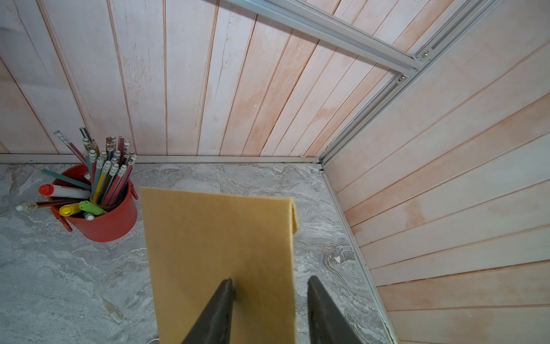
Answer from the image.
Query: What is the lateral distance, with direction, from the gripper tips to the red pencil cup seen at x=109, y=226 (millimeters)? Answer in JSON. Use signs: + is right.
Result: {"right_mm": -264}
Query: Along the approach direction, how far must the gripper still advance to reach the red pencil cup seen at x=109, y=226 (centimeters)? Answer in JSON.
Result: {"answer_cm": 18.6}
